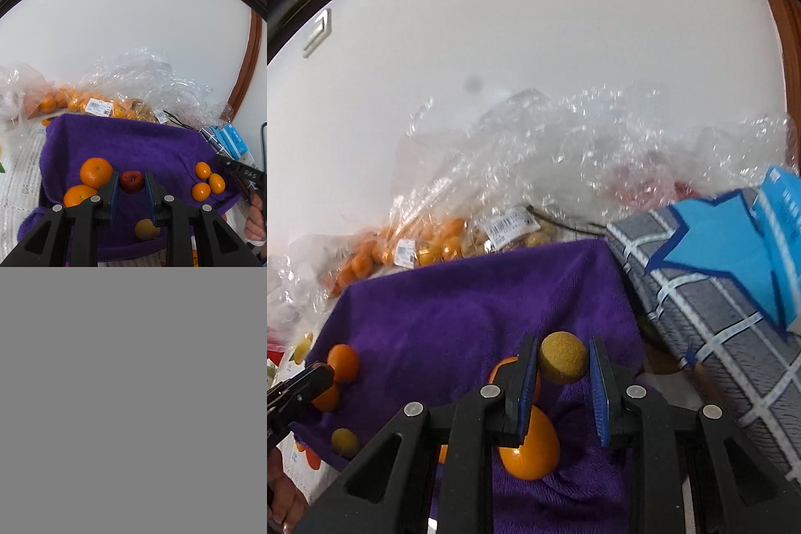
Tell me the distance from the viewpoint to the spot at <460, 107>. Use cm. 29.6cm.
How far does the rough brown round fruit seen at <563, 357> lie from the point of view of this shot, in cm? 10.2cm.
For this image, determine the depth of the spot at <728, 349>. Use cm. 9.2cm.
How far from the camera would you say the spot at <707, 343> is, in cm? 10.0cm.
